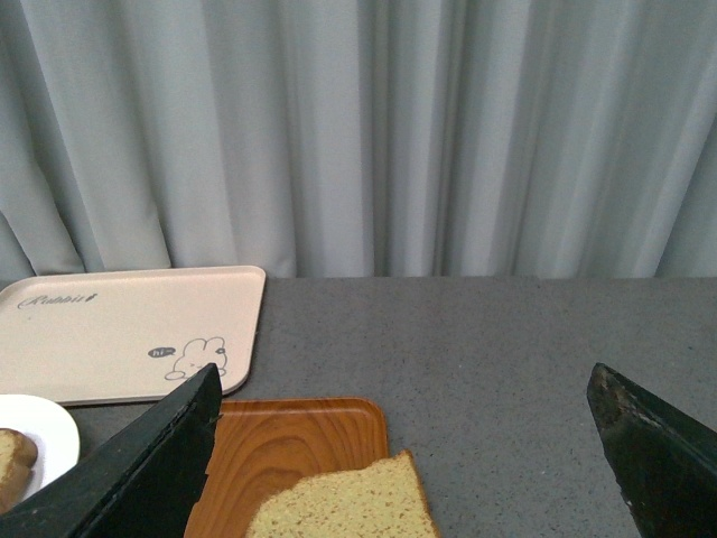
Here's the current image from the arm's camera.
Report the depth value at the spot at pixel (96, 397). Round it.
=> about 47 centimeters
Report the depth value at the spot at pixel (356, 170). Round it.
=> about 61 centimeters
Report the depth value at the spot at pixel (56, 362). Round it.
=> about 53 centimeters
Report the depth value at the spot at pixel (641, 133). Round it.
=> about 62 centimeters
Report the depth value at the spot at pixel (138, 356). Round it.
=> about 53 centimeters
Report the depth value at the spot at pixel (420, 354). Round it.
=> about 53 centimeters
